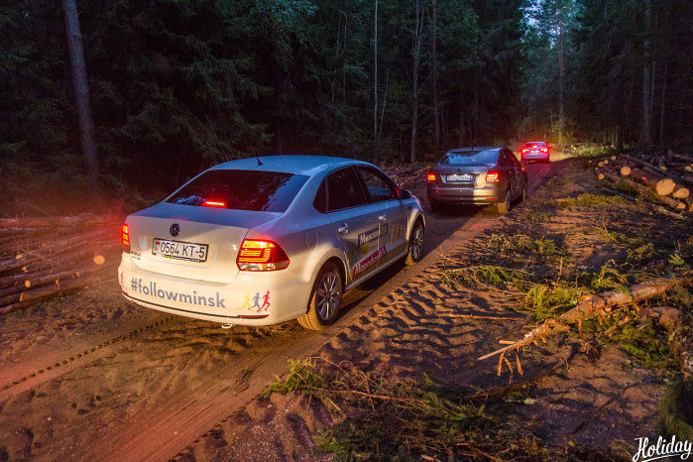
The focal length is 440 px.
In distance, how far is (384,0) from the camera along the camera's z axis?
97.4 ft

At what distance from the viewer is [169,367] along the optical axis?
12.5 feet

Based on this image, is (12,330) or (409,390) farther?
(12,330)

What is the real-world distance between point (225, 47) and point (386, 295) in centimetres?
1232

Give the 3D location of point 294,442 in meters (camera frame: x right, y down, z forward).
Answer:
(-0.33, 1.37, 2.87)

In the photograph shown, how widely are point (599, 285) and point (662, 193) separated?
7.91m

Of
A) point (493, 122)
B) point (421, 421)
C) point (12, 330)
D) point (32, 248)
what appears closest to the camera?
point (421, 421)

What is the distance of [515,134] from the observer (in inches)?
2021

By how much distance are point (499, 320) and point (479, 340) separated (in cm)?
57

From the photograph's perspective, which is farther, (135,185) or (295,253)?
(135,185)

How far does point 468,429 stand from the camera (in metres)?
2.89

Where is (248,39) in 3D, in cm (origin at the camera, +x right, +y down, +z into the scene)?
(-347, -678, 1552)

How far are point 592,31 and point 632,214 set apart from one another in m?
36.7

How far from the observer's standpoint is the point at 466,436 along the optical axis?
9.23 ft

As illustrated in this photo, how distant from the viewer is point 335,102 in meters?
24.4

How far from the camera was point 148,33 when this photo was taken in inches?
487

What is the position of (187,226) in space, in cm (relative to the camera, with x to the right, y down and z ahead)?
(-138, -4, 383)

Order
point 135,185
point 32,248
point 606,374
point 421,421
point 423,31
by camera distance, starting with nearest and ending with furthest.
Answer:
point 421,421
point 606,374
point 32,248
point 135,185
point 423,31

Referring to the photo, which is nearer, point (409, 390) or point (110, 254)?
point (409, 390)

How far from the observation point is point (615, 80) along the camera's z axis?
34.4 meters

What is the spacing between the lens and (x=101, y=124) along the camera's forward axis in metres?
12.8

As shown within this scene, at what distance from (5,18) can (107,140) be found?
12.2ft

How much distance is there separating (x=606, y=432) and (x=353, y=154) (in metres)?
20.1
